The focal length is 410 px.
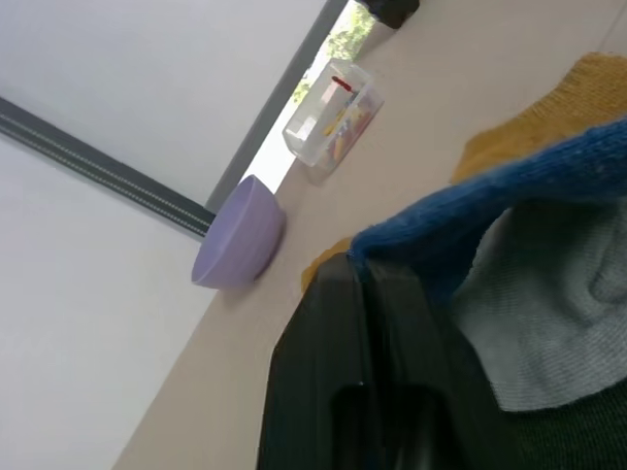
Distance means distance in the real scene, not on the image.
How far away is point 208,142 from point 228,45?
15.0cm

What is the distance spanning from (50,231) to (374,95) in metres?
0.506

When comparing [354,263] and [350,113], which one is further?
[350,113]

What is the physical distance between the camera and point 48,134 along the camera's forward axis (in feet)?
1.885

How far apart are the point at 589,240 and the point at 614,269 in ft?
0.037

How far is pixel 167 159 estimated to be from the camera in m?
0.640

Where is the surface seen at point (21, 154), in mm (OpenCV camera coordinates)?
(-411, -114, 570)

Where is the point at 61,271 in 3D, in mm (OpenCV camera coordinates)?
(-369, 54, 595)

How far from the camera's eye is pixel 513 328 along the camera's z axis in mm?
123

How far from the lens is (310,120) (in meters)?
0.428

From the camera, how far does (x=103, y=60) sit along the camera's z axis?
58.6 cm

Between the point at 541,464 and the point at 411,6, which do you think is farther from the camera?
the point at 411,6

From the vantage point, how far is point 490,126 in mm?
212

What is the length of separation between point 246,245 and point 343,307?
316 millimetres

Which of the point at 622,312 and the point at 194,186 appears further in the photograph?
the point at 194,186

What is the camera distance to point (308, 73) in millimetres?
664

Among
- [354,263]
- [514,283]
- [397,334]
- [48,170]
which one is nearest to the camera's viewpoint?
[397,334]

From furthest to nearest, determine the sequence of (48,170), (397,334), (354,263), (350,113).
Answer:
(48,170) → (350,113) → (354,263) → (397,334)

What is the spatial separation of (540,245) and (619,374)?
1.75 inches

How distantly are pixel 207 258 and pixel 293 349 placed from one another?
0.380 meters

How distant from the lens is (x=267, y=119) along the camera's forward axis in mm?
661

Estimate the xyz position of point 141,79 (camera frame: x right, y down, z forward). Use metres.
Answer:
(-0.255, -0.231, 0.603)

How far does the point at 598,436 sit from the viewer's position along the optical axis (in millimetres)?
92
